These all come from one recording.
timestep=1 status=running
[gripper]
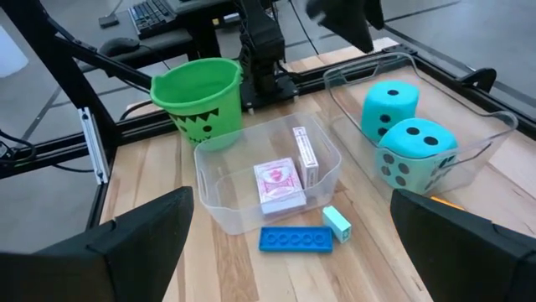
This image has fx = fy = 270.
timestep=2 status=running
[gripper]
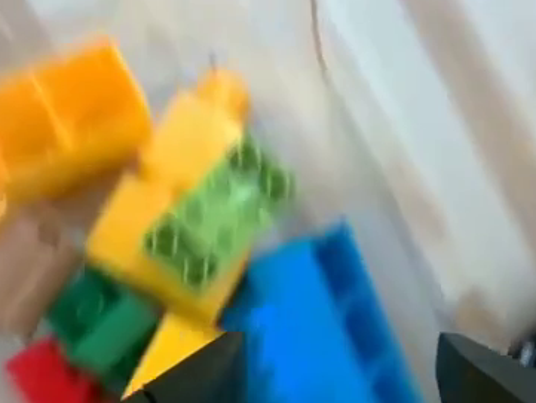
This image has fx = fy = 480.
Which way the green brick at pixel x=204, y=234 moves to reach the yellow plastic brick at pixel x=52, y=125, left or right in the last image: left.
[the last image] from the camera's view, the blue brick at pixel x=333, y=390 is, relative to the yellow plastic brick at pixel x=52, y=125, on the right.
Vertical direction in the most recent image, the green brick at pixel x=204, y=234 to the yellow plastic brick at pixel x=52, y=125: up.
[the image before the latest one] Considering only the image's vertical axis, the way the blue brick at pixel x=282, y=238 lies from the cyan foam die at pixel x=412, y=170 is down.
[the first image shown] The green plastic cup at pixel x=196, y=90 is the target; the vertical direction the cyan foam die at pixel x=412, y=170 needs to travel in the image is up.
